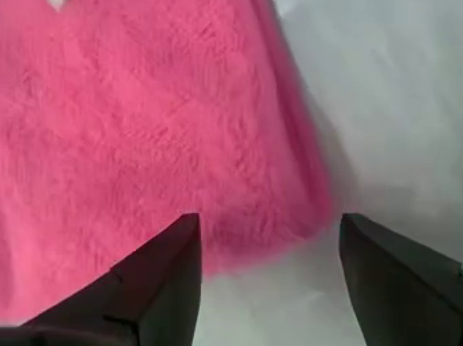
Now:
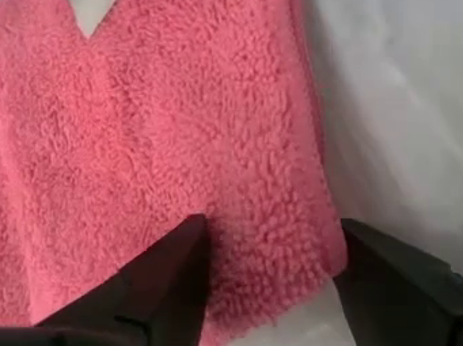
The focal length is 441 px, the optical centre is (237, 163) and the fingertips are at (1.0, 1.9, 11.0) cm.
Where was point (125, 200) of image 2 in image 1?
[95, 157]
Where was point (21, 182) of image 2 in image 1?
out of view
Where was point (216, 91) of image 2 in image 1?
[185, 60]
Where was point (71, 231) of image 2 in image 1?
[46, 187]
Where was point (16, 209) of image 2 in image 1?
out of view
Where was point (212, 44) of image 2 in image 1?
[174, 15]
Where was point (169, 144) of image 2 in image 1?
[140, 106]
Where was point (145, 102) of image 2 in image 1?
[114, 69]
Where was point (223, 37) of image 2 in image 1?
[185, 10]
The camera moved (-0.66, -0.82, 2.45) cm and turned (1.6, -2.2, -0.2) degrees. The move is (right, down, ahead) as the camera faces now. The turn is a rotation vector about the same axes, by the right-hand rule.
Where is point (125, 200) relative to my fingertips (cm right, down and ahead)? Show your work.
Match in image 1: (95, 157)
Lens distortion: small
With the camera's turn undone = (95, 157) rotated by (-1.6, 2.2, 0.2) degrees = (113, 169)
Parallax in y = 169 - 200 = -31 px
Pixels from centre = 169 - 163 = 6 px
Depth = (focal length * move down - pixels from centre * move ahead) / parallax = (441 * (-0.82) - 6 * 2.45) / (-31) = (-361.62 - 14.7) / (-31) = -376.32 / (-31) = 12.1 cm
Right of the camera = (x - centre x) * depth / focal length = (125 - 237) * 12.1 / 441 = -3.1 cm
Down from the camera = (y - centre y) * depth / focal length = (200 - 163) * 12.1 / 441 = 1.0 cm
Offset = (right, down, depth) - fingertips = (-3.1, 1.0, 12.1) - (1.0, 1.9, 11.0) = (-4.1, -0.9, 1.1) cm
Would closing now pinch that exact spot? maybe
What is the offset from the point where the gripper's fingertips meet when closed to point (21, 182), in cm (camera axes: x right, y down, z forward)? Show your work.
Match in image 1: out of view, so can't triangulate
Estimated depth ~ 15.4 cm
Right of the camera = (x - centre x) * depth / focal length = (21 - 237) * 15.4 / 441 = -7.5 cm
Down from the camera = (y - centre y) * depth / focal length = (182 - 163) * 15.4 / 441 = 0.7 cm
Offset = (right, down, depth) - fingertips = (-7.5, 0.7, 15.4) - (1.0, 1.9, 11.0) = (-8.5, -1.2, 4.4) cm
Would closing now pinch that exact spot? no
